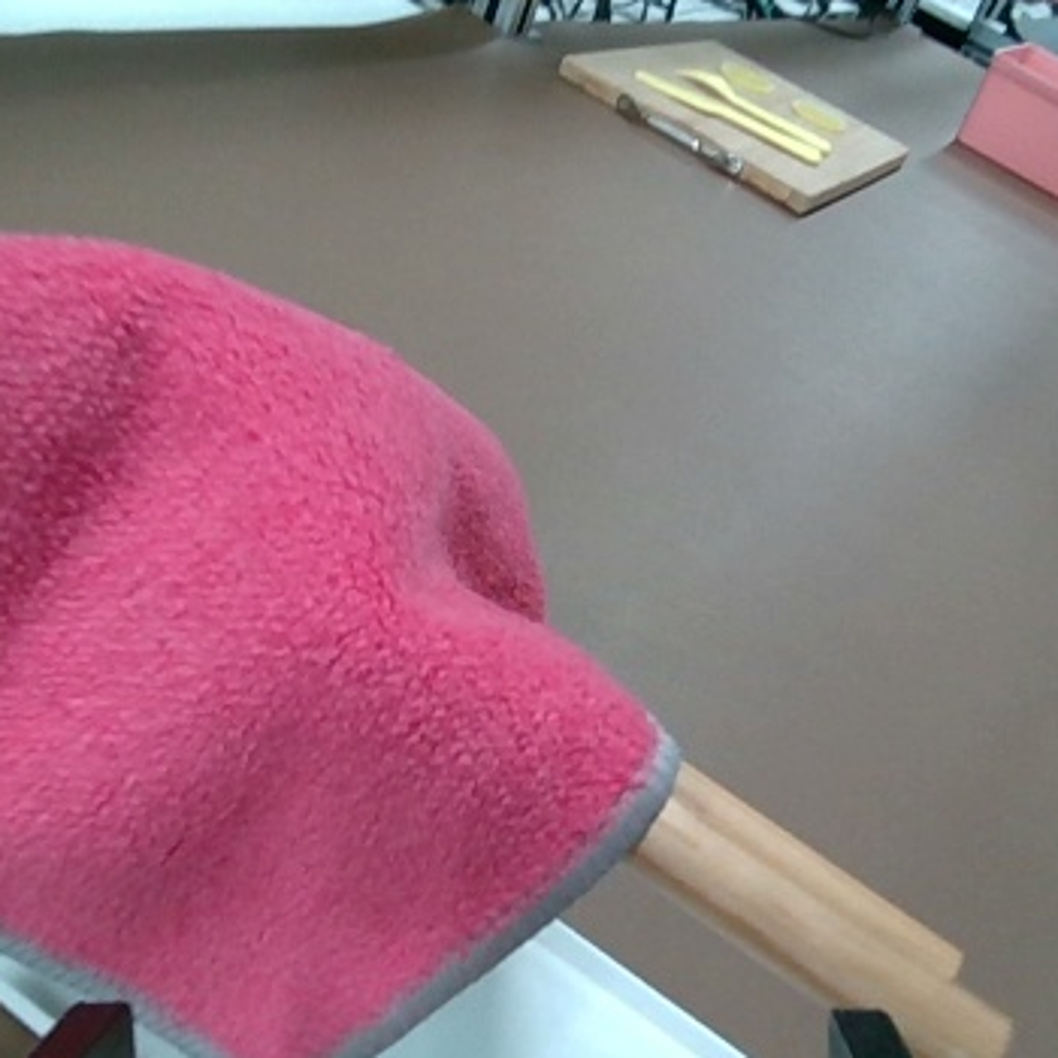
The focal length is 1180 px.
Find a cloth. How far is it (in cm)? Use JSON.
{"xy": [182, 690], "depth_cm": 17.2}
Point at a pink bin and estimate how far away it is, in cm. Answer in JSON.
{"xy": [1056, 125], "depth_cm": 127.3}
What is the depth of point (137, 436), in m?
0.178
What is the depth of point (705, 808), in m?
0.193
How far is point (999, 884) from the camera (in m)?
0.417
